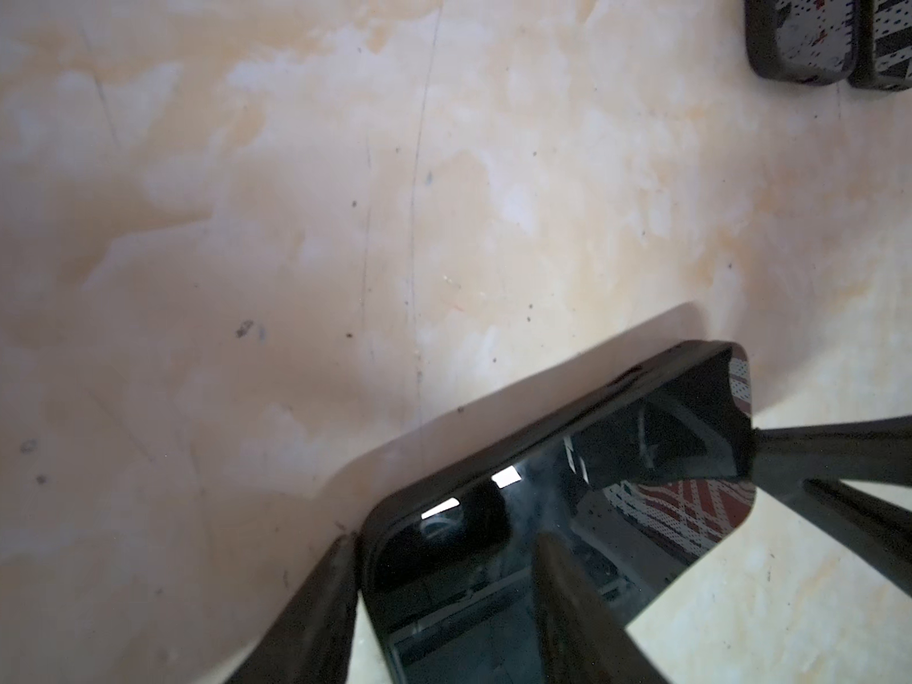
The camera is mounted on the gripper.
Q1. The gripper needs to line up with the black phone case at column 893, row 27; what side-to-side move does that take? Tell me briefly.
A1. Close to 23.2 centimeters right.

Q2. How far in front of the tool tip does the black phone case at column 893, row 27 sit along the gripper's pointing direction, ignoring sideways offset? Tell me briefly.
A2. That'd be 17.7 centimeters.

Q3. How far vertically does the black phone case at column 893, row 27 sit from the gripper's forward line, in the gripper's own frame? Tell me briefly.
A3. I'd say 13.3 centimeters up.

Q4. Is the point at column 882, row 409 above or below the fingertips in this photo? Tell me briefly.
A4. The point at column 882, row 409 appears above the fingertips in the photo.

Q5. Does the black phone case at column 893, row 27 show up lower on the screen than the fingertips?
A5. No.

